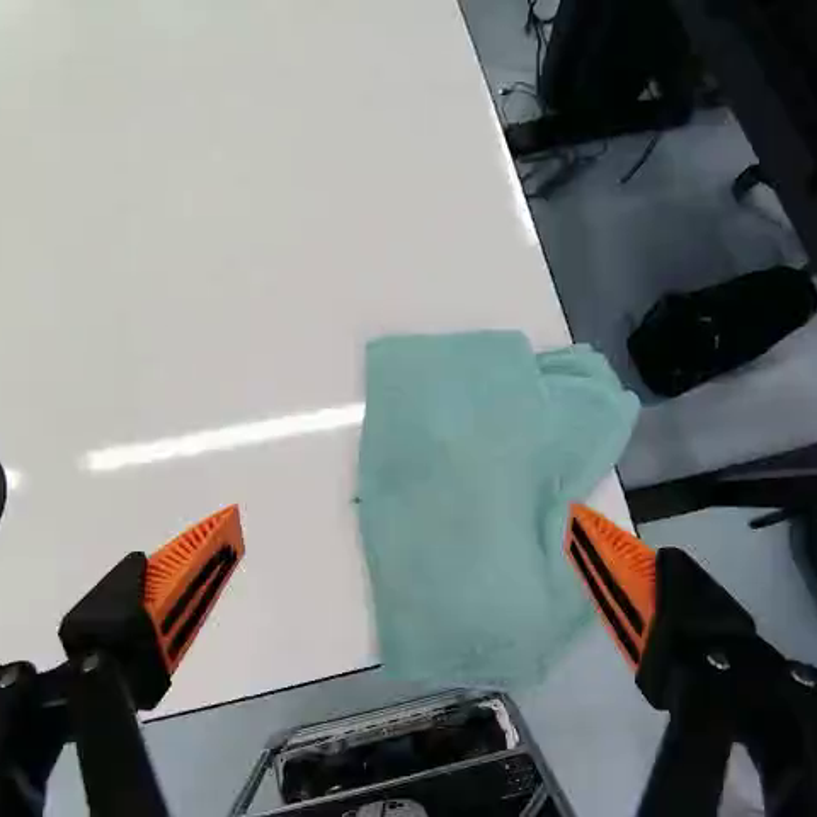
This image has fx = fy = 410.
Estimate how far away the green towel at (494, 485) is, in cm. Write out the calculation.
Real size ≈ 24.5 cm
Opposite edges: (479, 686), (506, 331)
Size in pixels = sqrt((506 - 479)^2 + (686 - 331)^2) = 356 px
Distance from the camera = focal length * real size / size in pixels = 410 * 24.5 / 356 = 28.2 cm
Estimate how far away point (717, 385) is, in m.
1.117
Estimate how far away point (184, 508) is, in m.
0.305
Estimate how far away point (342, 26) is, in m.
0.381
